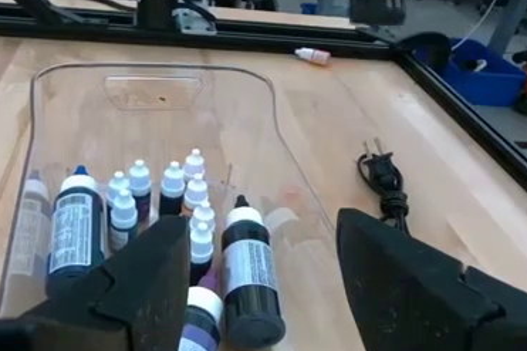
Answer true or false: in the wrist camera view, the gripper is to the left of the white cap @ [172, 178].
false
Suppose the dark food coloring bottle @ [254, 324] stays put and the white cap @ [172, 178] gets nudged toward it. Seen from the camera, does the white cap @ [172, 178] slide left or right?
right
